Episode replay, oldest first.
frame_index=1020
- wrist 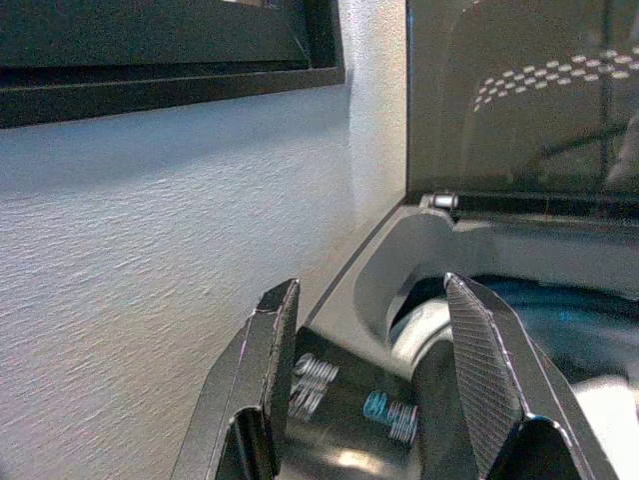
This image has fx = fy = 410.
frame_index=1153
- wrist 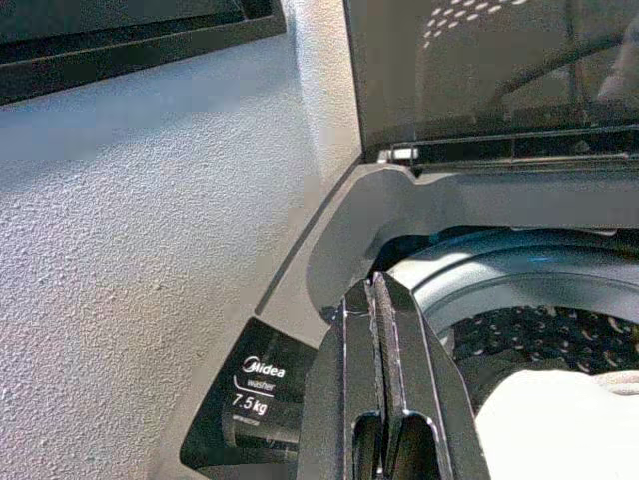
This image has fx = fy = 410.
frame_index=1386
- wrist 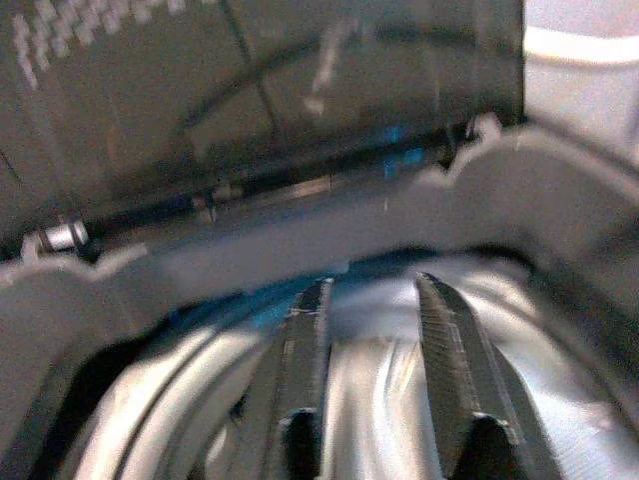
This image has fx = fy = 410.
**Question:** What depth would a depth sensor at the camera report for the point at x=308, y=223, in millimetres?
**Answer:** 320

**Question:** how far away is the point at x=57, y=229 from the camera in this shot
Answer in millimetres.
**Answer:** 295

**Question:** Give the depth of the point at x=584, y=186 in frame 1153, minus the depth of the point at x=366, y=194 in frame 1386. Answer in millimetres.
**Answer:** 79

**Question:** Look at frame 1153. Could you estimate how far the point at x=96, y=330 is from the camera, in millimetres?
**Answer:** 341

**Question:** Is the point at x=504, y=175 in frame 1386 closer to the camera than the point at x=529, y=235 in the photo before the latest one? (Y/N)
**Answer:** Y

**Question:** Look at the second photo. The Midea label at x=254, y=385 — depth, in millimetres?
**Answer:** 249

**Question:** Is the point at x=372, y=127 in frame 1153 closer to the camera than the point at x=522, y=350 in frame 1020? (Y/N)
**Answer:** N

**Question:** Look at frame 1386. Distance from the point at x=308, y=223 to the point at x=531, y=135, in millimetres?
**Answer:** 172

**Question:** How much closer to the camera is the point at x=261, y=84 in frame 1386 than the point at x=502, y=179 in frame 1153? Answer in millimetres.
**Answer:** 138

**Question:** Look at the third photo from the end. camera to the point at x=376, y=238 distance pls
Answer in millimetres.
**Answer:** 439

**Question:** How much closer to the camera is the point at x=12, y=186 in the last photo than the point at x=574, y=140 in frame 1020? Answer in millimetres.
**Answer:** 141

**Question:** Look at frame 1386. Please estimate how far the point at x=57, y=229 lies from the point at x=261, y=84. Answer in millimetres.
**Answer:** 183

